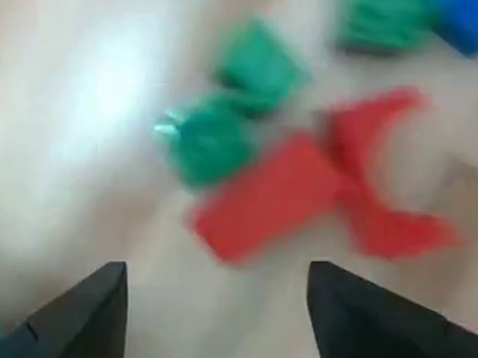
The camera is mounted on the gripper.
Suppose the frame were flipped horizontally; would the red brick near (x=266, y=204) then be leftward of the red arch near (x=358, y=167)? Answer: no
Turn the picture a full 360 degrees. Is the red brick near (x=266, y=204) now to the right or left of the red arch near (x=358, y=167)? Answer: left
